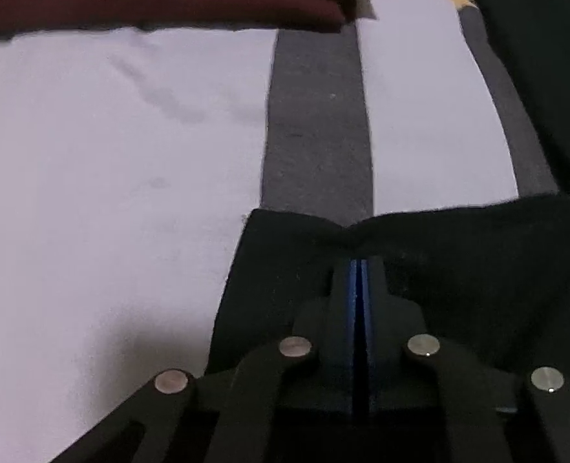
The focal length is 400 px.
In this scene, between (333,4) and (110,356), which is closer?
(110,356)

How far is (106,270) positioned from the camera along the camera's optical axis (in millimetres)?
126

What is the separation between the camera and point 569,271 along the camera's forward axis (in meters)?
0.11

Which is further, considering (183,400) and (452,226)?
(452,226)

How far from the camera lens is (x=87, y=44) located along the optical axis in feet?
0.53

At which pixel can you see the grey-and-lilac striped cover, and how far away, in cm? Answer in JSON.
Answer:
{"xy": [44, 190], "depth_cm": 13.5}

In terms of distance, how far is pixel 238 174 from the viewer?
0.460 feet

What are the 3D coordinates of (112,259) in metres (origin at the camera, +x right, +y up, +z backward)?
(-0.059, -0.012, -0.128)

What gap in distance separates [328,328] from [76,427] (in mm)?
93

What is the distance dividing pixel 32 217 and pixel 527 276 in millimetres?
179

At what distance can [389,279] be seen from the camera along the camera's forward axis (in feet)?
0.40

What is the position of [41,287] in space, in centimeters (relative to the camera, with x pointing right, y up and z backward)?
(-8.7, -2.4, -12.3)

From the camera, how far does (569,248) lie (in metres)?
0.11

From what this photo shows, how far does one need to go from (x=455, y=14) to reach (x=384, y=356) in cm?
18.4

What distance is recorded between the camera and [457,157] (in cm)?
14.3

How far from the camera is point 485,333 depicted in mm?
114
